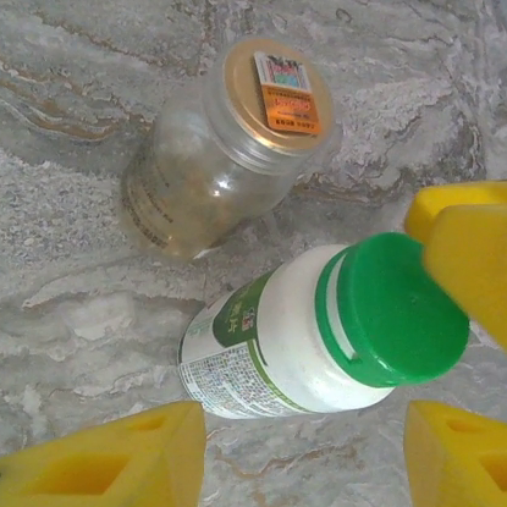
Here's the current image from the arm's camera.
> A mislabeled point sits on the green cap seen at column 396, row 308 although it was supposed to mark the white pill bottle seen at column 268, row 351. Is the mistake an offset to the right or left?
right
> To crop this photo so the white pill bottle seen at column 268, row 351 stays in but the green cap seen at column 396, row 308 is cut off, which side should I trim from, left or right?
right
> Suppose the gripper picks items starting from the bottom of the frame and working up. Which of the gold lid or the white pill bottle seen at column 268, row 351 does it pick second?
the gold lid
